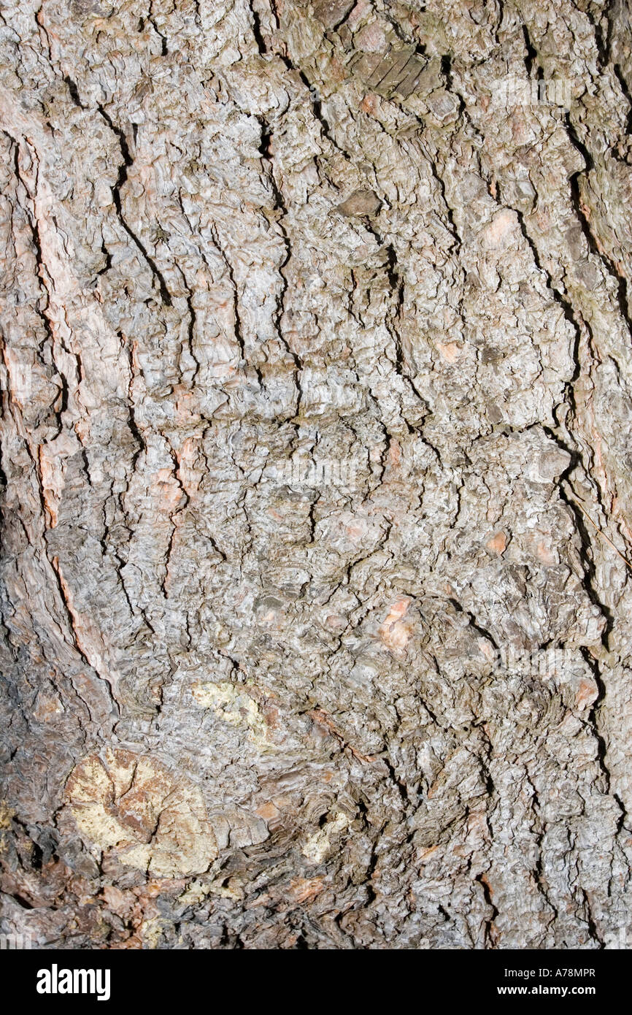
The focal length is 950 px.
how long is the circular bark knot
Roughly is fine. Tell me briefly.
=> Tip to tip, the circular bark knot measures about 9 centimeters.
